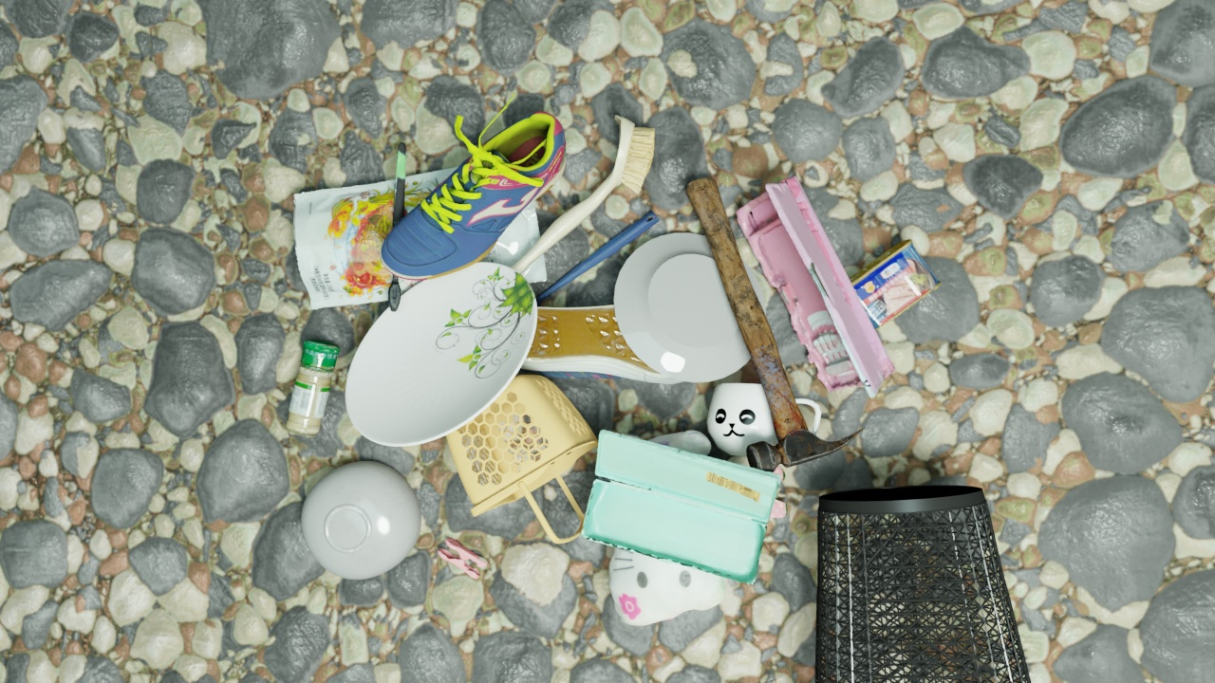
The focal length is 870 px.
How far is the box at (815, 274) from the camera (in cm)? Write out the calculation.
Opposite edges: (765, 189), (872, 397)
Real size across the line of sight ≈ 24.2 cm
Size in the image = sqrt((872 - 765)^2 + (397 - 189)^2) = 234 px
Distance = focal length * real size / size in the image = 870 * 24.2 / 234 = 90.0 cm
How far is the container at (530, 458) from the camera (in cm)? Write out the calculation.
Opposite edges: (548, 378), (548, 539)
Real size across the line of sight ≈ 16.8 cm
Size in the image = 539 - 378 = 161 px
Distance = focal length * real size / size in the image = 870 * 16.8 / 161 = 90.8 cm
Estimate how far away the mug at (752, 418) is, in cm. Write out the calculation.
Opposite edges: (706, 419), (821, 419)
Real size across the line of sight ≈ 12.3 cm
Size in the image = 821 - 706 = 115 px
Distance = focal length * real size / size in the image = 870 * 12.3 / 115 = 93.1 cm
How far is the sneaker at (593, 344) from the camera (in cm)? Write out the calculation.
Opposite edges: (523, 367), (682, 380)
Real size across the line of sight ≈ 17.6 cm
Size in the image = sqrt((682 - 523)^2 + (380 - 367)^2) = 160 px
Distance = focal length * real size / size in the image = 870 * 17.6 / 160 = 95.7 cm
